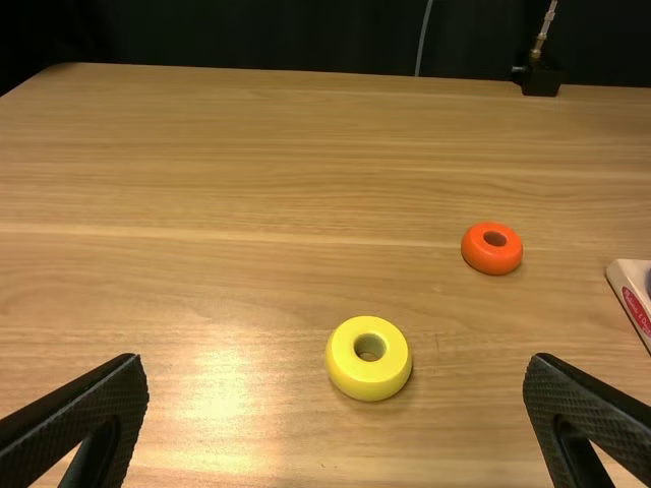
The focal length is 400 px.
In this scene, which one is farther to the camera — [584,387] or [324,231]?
[324,231]

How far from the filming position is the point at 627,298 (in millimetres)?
266

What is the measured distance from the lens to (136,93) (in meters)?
0.50

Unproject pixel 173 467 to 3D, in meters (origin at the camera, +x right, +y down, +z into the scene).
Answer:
(-0.075, 0.109, 0.190)

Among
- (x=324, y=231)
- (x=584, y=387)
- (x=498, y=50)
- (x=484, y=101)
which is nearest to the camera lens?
(x=584, y=387)

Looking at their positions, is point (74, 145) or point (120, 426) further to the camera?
point (74, 145)

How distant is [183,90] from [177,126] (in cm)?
10.0

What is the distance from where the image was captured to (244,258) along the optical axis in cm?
29.5

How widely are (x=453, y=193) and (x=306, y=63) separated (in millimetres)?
335

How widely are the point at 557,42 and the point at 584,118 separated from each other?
5.53 inches

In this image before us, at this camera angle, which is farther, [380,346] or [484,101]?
[484,101]

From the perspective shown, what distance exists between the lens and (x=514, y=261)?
0.28 meters

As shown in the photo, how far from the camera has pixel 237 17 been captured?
0.54 m

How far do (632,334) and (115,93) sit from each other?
23.04 inches

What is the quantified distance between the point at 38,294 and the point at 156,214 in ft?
0.33

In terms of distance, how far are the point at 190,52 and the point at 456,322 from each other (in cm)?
53.5

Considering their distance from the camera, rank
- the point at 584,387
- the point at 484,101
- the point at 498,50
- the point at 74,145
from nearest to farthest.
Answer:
the point at 584,387, the point at 74,145, the point at 484,101, the point at 498,50

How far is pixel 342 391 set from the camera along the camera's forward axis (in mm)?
214

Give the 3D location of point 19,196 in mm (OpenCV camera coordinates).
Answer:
(-269, -39, 342)

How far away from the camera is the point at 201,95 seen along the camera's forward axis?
50.4cm

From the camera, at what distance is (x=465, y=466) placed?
19.4cm

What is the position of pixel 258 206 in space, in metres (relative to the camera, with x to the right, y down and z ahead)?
(-0.060, -0.030, 0.341)

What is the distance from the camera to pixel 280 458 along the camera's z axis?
19.5 centimetres
